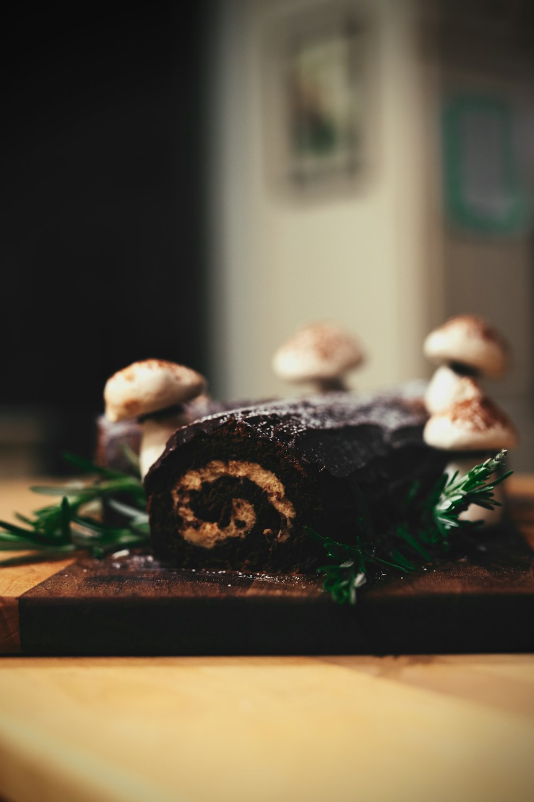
Question: Determine whether the meringue mushroom located at (472, 437) is narrower than 2 cm.
Answer: no

Question: So which is larger, the rosemary sprig located at (408, 535) or else the meringue mushroom located at (472, 437)?
Answer: It'd be the rosemary sprig.

Question: Say how far the yule log cake located at (306, 450) is from the rosemary sprig located at (408, 535).
Answer: Close to 6.8 cm.

